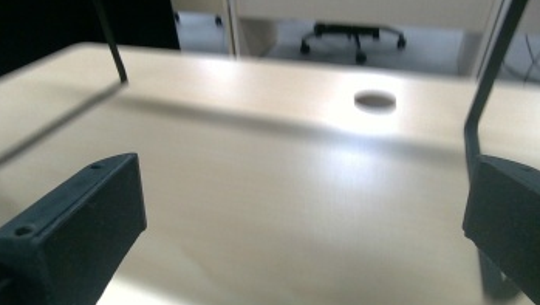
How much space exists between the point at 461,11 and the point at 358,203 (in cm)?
144.9

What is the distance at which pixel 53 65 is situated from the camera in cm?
60.6

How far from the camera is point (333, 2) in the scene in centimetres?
155.3

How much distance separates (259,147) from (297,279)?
0.164 m

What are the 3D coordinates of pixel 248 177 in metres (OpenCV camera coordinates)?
(-0.022, 0.025, 0.344)

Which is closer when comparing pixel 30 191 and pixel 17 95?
pixel 30 191

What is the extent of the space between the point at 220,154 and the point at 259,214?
0.327ft

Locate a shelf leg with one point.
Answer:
[491, 78]

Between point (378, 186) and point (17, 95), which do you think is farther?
point (17, 95)

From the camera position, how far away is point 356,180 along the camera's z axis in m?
0.333

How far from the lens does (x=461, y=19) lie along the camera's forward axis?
1401mm

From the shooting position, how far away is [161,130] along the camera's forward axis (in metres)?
0.420

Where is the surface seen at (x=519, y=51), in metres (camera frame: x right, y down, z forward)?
(1.154, -0.466, 1.517)

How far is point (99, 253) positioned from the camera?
0.240ft

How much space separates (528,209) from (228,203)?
0.266 meters

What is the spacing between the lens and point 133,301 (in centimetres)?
25.1

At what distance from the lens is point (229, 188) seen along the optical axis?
0.334m

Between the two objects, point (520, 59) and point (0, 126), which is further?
point (520, 59)
